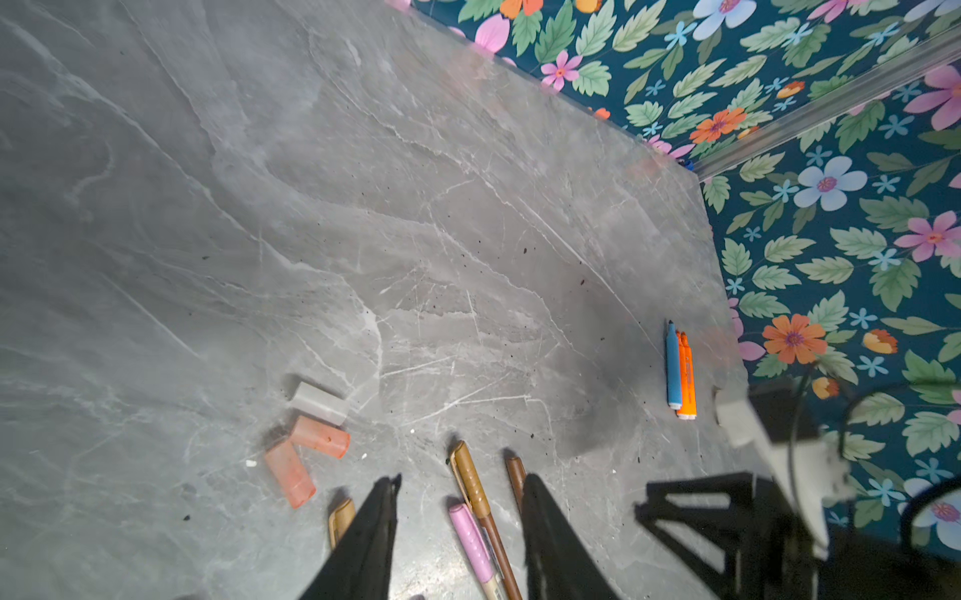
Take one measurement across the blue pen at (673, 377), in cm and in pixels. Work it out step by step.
Actual size: about 12.2 cm
Edge pixels: (670, 321), (675, 409)
Size in pixels = sqrt((675 - 670)^2 + (409 - 321)^2) = 88 px
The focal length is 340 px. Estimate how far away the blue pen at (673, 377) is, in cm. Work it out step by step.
Distance = focal length * actual size / size in pixels = 340 * 12.2 / 88 = 47.1 cm
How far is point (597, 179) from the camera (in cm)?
49.7
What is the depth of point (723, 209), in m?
0.732
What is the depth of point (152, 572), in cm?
17.4
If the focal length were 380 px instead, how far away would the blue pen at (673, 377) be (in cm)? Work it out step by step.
Distance = focal length * actual size / size in pixels = 380 * 12.2 / 88 = 52.7 cm
